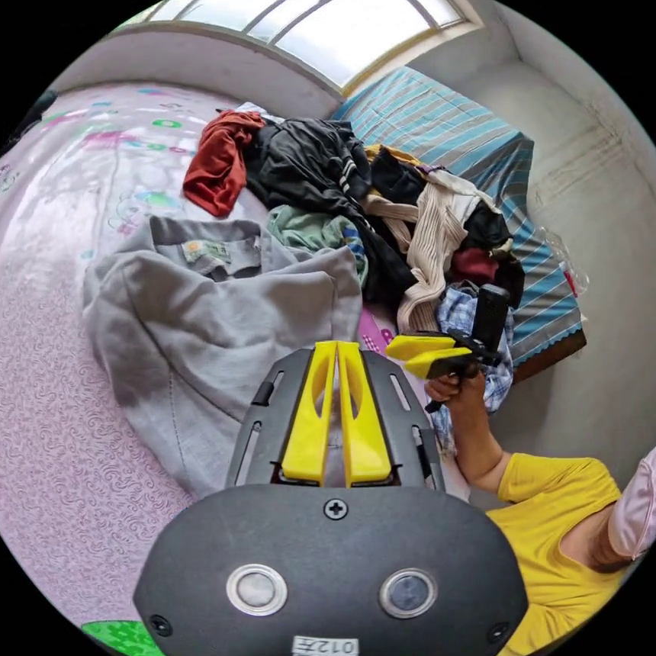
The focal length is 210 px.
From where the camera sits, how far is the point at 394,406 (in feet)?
0.26

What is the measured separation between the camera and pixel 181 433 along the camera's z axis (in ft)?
0.41

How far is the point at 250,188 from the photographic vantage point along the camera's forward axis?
343 millimetres

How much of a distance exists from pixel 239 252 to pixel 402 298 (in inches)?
12.17

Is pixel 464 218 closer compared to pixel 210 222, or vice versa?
pixel 210 222

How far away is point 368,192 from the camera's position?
479mm

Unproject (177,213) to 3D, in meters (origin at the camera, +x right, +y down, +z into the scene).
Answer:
(-0.194, -0.152, 0.218)

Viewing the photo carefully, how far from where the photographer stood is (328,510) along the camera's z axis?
0.04 meters

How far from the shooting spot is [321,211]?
366 millimetres

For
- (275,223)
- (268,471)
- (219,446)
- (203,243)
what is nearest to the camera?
(268,471)

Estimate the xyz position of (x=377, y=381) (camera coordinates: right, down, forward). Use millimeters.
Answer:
(22, 24, 92)

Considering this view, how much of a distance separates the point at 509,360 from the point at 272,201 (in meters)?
0.65

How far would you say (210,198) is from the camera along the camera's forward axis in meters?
0.26

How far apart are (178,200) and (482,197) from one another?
31.71 inches

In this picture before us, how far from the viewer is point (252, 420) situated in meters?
0.07

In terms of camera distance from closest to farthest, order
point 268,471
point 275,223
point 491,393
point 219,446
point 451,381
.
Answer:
point 268,471 → point 219,446 → point 451,381 → point 275,223 → point 491,393

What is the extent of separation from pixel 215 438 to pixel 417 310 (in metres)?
0.42

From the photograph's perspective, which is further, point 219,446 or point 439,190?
point 439,190

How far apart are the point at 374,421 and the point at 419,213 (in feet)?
2.00

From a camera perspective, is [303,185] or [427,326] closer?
[303,185]

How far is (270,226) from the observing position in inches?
11.77

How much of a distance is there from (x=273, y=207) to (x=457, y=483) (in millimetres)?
639

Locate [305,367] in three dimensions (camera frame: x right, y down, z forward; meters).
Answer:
(-0.011, 0.019, 0.101)
